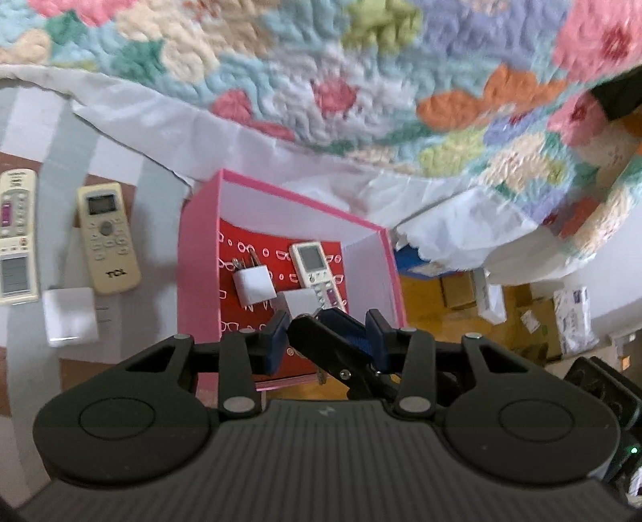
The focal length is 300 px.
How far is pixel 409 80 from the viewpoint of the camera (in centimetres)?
23.5

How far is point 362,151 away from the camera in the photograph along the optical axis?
1.182 feet

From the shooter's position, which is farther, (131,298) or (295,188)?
(295,188)

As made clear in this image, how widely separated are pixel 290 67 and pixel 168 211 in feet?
0.72

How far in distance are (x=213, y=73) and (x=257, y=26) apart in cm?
7.1

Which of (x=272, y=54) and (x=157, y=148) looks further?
(x=157, y=148)

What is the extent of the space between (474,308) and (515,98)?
0.91 meters

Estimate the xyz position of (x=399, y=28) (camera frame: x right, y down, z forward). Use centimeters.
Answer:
(6.0, -17.7, 18.9)

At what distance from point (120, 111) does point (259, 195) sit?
19.2cm

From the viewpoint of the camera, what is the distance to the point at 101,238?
247mm

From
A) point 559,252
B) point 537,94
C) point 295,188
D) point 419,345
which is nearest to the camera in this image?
point 419,345

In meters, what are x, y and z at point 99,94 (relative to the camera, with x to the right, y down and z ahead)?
(-0.243, -0.166, 0.222)

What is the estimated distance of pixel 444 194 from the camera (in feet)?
1.72

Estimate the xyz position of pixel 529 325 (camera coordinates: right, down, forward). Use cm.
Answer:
(120.6, 45.4, 142.4)

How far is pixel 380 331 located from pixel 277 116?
26.4cm

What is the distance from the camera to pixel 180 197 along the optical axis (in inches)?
13.68

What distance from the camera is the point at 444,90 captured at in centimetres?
23.7

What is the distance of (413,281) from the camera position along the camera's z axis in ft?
2.35

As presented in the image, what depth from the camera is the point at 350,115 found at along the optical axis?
28.4 cm

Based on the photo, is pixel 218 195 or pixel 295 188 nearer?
pixel 218 195

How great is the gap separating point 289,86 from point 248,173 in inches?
5.08

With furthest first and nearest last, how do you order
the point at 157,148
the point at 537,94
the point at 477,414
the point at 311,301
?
1. the point at 311,301
2. the point at 157,148
3. the point at 537,94
4. the point at 477,414

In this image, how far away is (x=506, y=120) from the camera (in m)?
0.37
